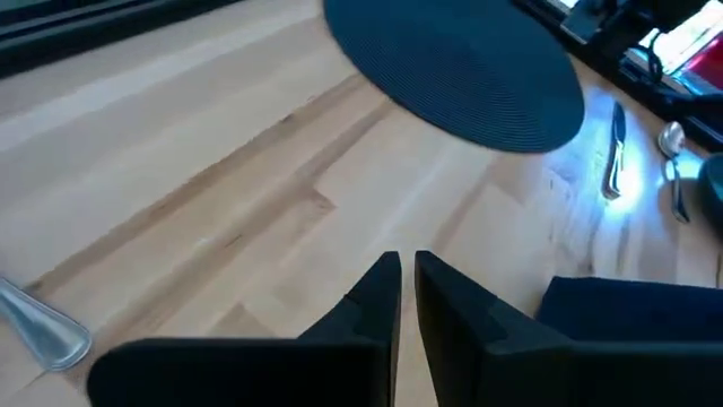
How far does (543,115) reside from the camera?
45.4 centimetres

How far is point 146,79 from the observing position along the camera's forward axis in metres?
0.28

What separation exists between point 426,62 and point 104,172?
0.34m

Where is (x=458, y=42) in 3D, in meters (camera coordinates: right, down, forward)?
(0.122, -0.217, 0.475)

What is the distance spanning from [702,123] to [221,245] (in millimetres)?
706

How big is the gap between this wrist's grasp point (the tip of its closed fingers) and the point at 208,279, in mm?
155

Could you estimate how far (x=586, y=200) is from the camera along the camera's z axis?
15.59 inches

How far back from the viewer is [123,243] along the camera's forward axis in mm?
216

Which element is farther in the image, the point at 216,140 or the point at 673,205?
the point at 673,205

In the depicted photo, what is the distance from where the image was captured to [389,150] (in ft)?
1.09

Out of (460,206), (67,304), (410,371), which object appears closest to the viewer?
(67,304)

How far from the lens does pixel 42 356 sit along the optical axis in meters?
0.18

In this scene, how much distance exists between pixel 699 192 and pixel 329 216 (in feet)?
1.70

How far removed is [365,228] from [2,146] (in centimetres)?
23.5

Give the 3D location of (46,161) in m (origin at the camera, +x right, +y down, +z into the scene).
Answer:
(-0.198, -0.030, 0.225)

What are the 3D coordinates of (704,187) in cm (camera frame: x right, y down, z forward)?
(44.0, -2.8, 46.9)

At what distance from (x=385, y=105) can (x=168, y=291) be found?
25.2cm

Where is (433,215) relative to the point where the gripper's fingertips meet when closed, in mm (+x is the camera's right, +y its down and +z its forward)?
(48, -14, 200)

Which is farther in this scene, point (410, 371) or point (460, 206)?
point (460, 206)

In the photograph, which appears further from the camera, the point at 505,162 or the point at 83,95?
the point at 505,162

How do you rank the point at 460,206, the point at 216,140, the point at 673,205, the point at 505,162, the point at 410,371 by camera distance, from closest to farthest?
the point at 410,371, the point at 216,140, the point at 460,206, the point at 505,162, the point at 673,205

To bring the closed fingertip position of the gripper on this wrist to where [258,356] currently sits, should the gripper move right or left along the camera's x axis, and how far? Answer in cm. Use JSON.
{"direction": "left", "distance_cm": 2.0}

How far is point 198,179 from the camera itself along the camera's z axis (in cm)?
25.3

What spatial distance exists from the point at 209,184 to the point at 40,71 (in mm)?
145

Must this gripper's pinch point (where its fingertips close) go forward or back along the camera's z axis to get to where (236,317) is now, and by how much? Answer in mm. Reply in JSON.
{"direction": "forward", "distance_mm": 107}

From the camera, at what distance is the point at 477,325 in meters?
0.06

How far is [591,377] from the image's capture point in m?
0.04
